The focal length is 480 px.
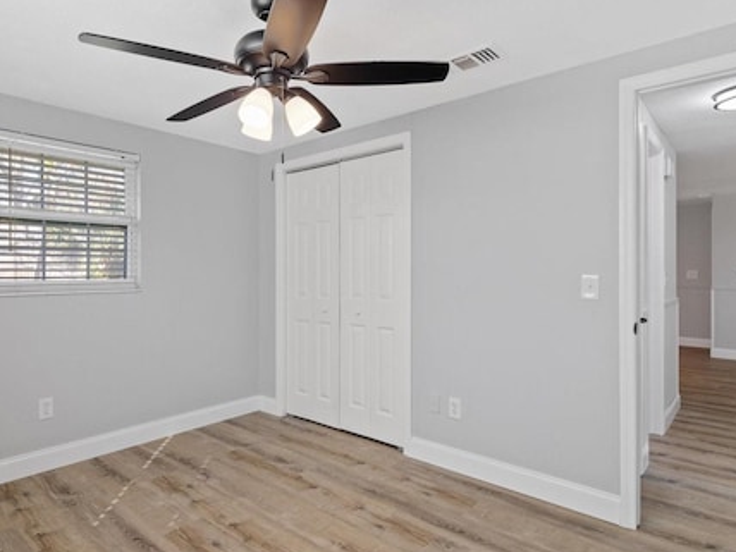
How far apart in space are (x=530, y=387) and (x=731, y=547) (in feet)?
3.42

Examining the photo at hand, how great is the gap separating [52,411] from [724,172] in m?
7.00

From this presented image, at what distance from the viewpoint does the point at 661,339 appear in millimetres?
3887

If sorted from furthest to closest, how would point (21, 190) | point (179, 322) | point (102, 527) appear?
point (179, 322)
point (21, 190)
point (102, 527)

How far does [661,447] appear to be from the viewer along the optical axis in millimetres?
3683

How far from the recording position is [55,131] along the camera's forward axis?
2.92m

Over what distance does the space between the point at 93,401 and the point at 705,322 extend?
8615mm

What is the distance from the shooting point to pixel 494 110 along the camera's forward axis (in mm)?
2970

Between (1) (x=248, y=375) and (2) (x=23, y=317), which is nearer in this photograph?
(2) (x=23, y=317)

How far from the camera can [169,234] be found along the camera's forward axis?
3.59 meters

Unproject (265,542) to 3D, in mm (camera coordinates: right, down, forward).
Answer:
(-490, 1242, 2244)

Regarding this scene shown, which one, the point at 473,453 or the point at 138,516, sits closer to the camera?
the point at 138,516

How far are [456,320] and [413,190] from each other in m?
0.92

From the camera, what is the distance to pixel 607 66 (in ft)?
8.52

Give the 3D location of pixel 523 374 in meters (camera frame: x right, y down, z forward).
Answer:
(0.87, 0.56, 2.91)

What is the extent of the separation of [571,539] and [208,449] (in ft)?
7.43

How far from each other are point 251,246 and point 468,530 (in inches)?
111

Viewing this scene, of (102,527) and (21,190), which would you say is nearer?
(102,527)

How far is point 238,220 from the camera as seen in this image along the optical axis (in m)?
4.13

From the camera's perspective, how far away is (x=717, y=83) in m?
2.96

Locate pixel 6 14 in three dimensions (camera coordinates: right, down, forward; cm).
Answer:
(-154, -111, 188)

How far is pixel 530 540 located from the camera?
7.78 ft

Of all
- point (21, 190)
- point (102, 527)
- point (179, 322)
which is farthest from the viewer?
point (179, 322)
